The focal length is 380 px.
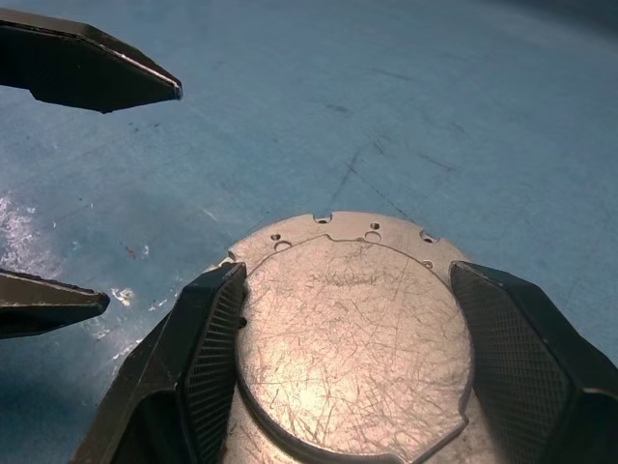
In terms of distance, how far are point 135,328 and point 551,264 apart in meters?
0.17

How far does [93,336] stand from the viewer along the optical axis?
13.2 cm

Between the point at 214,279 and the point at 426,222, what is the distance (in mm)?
118

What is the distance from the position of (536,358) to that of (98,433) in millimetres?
72

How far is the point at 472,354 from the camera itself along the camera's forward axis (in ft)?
0.28

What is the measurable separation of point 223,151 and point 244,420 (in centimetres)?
15.1

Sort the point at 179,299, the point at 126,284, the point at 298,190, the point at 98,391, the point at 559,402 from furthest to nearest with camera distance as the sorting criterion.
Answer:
the point at 298,190 → the point at 126,284 → the point at 98,391 → the point at 179,299 → the point at 559,402

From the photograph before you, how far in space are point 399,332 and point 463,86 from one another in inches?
9.32

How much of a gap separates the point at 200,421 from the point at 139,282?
0.302ft

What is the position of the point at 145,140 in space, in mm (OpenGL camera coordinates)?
(-87, 50, -208)

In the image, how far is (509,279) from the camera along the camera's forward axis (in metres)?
0.08

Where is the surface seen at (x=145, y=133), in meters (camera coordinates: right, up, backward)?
(-0.089, 0.055, -0.213)

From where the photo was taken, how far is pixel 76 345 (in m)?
0.13

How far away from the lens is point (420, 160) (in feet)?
0.68

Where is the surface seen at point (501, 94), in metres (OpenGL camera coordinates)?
(0.137, 0.097, -0.265)

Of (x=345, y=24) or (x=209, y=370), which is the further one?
(x=345, y=24)

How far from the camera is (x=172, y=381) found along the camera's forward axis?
0.201 ft

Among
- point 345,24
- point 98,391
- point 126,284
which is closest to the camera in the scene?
point 98,391

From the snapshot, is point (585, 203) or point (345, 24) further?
point (345, 24)

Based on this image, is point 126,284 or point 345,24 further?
point 345,24

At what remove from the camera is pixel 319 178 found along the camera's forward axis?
7.58 inches

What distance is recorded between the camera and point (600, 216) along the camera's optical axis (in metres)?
0.19

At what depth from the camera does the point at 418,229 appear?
0.12 metres
